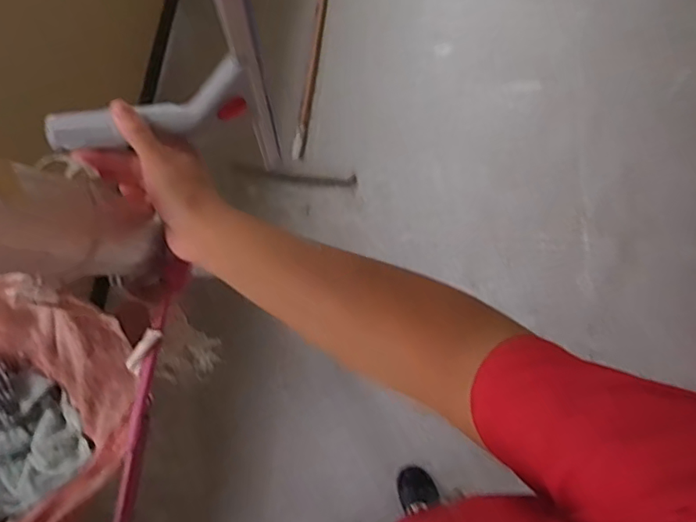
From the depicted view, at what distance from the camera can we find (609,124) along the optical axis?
197.4 cm

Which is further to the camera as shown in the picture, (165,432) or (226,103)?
(165,432)

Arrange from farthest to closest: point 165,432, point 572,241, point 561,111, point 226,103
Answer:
point 561,111, point 572,241, point 165,432, point 226,103

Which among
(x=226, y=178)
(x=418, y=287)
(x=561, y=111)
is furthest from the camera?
(x=561, y=111)

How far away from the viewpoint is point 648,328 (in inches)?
67.88

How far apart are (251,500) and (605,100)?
5.643 ft

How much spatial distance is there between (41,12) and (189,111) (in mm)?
1220

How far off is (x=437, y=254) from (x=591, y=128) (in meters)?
0.772

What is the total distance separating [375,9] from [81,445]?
5.980 ft

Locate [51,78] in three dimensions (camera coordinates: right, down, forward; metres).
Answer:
(-0.760, -0.471, 1.473)

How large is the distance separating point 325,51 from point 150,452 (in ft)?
4.533

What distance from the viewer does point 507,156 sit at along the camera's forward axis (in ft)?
6.237

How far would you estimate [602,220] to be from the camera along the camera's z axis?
1.851 meters

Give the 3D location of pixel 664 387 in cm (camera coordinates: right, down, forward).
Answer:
(16.7, 6.7, 30.0)

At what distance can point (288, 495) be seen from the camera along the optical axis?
1.492 metres

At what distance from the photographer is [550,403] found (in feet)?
1.016

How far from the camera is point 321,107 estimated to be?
1913mm

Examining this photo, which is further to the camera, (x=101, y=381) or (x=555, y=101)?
(x=555, y=101)

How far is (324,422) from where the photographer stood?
1510 millimetres

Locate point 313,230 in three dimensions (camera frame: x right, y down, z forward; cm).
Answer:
(-10.3, -9.5, 172.7)

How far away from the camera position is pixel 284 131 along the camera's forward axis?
5.852ft

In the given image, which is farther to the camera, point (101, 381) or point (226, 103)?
point (101, 381)

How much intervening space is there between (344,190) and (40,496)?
1.311 m
